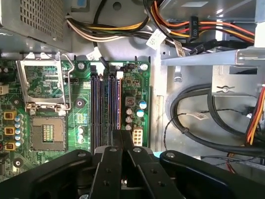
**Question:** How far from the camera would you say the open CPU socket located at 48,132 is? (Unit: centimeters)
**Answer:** Around 23.1 centimeters

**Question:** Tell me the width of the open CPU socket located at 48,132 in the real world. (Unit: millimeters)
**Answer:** Around 41 millimeters

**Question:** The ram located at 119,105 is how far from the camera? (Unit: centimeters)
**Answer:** Around 21.7 centimeters

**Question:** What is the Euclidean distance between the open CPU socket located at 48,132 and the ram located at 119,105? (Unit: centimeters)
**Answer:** Around 9.1 centimeters

